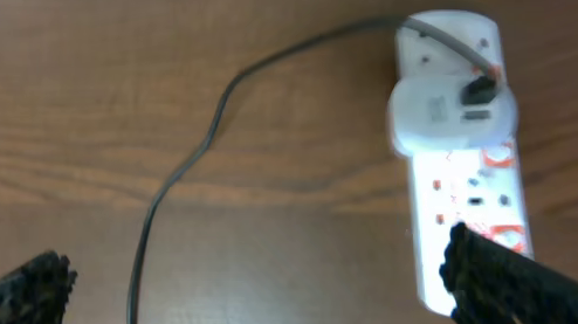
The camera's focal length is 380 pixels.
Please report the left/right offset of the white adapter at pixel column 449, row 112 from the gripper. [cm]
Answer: It comes to 12.4 cm to the right.
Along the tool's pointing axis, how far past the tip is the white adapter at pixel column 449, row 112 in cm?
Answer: Around 14.1 cm forward.
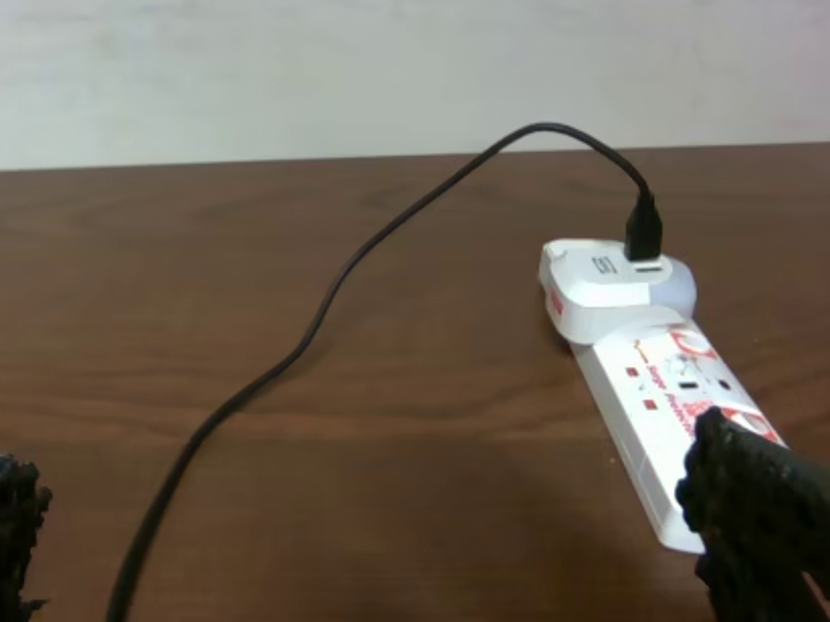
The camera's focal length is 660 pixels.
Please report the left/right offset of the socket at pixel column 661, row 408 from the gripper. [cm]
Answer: It comes to 14.6 cm to the right.
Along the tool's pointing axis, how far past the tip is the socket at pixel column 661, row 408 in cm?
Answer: Around 16.8 cm forward.
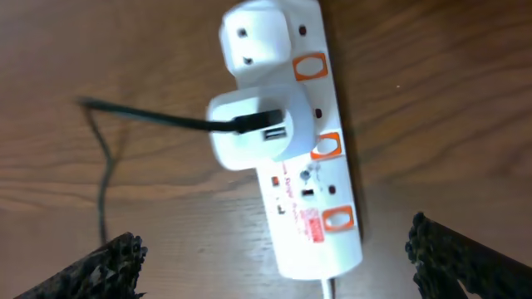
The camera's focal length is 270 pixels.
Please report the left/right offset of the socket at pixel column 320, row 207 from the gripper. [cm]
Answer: It comes to 4.0 cm to the right.
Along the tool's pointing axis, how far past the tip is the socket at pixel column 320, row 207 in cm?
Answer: Around 8.6 cm forward.
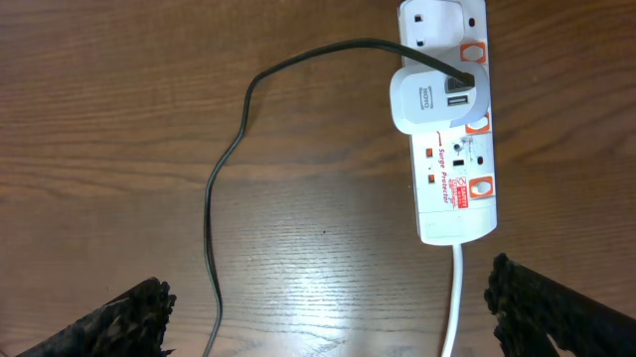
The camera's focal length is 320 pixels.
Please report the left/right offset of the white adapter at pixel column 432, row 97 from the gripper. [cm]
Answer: It comes to 8.2 cm to the right.
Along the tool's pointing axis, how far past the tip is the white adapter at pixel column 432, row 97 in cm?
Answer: Around 15.9 cm forward.
